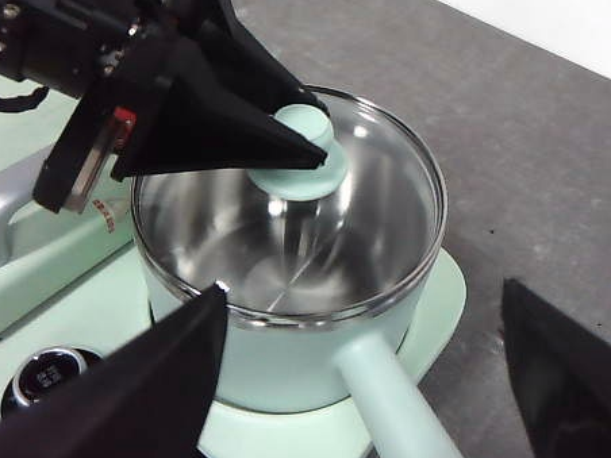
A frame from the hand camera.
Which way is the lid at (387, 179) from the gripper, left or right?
right
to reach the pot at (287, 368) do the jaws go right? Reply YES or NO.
NO
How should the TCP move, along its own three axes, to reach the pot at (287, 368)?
36 millimetres to the left, then 119 millimetres down, then 121 millimetres forward
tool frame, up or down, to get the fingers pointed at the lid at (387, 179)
down
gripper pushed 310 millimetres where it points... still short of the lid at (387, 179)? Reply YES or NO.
NO
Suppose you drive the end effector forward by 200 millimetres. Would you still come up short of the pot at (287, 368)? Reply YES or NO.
NO
